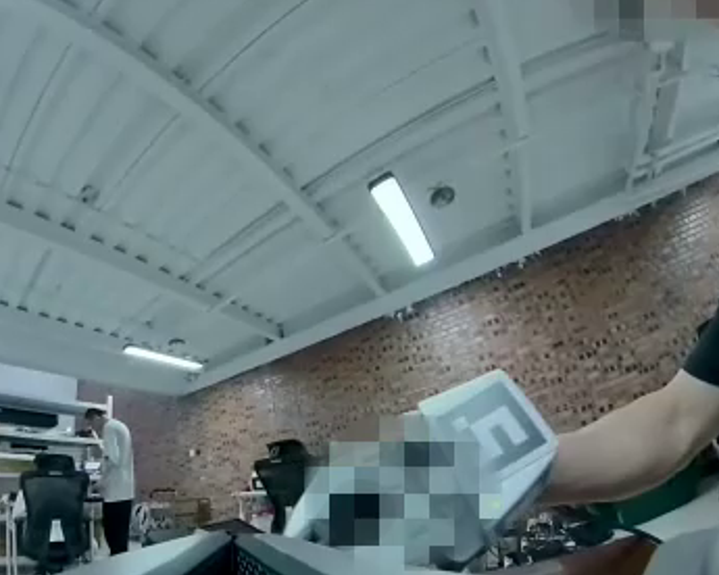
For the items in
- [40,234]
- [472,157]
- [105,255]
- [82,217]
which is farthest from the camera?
[472,157]

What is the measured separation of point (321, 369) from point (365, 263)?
4.858ft

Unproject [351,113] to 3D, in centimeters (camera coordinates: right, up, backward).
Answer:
(0.1, 119.5, -221.5)

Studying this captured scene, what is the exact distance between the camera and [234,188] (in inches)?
92.54

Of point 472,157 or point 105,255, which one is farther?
point 472,157

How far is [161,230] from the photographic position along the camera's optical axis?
2387mm

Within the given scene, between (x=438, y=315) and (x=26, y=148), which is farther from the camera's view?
(x=438, y=315)

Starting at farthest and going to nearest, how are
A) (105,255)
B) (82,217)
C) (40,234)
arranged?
1. (105,255)
2. (82,217)
3. (40,234)

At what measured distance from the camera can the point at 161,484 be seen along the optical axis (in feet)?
12.725

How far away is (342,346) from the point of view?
4.112 m

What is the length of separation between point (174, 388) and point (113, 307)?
7.139 ft

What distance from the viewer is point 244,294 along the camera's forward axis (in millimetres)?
3537

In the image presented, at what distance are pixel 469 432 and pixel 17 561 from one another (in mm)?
4081

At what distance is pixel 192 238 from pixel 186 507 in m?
3.817

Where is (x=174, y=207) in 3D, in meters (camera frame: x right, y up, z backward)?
(-1.397, 0.718, -2.258)

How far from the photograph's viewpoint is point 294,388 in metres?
4.033

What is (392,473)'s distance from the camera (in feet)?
0.653

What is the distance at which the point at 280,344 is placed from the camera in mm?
4345

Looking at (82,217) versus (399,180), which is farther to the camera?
(399,180)

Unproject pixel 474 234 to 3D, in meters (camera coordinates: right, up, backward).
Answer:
(1.274, 0.606, -3.769)

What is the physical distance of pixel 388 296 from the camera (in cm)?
411.4

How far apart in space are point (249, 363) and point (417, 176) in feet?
10.761

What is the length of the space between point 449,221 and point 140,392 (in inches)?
209.77
